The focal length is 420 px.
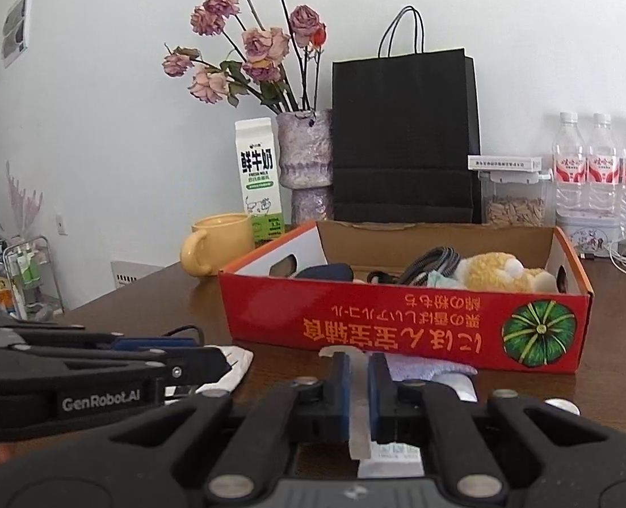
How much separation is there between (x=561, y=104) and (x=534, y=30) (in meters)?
0.145

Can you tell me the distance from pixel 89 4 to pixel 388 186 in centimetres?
132.3

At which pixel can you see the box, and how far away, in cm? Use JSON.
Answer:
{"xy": [402, 330], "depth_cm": 33.2}

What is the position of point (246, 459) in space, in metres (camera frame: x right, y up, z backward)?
(-0.012, -0.033, -0.063)

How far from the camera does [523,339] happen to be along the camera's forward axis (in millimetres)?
292

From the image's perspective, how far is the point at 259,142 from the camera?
2.519 feet

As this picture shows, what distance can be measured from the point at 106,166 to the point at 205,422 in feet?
4.716

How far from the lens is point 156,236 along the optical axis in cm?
124.2

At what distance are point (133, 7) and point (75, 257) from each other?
100.7cm

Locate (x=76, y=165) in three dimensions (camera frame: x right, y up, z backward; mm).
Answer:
(-903, 333, -1401)

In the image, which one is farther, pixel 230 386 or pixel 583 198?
pixel 583 198

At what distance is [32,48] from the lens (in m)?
1.456

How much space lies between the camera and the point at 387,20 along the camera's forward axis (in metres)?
0.733

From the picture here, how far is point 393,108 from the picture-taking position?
26.76 inches

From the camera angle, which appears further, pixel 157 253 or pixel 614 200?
pixel 157 253

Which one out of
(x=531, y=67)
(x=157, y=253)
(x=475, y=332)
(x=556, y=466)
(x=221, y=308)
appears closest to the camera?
(x=556, y=466)

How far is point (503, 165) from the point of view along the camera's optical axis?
1.792 ft

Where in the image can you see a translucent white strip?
(357, 420)

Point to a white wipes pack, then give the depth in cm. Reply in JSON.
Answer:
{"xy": [390, 454], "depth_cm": 18.7}

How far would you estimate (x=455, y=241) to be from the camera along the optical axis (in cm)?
51.4
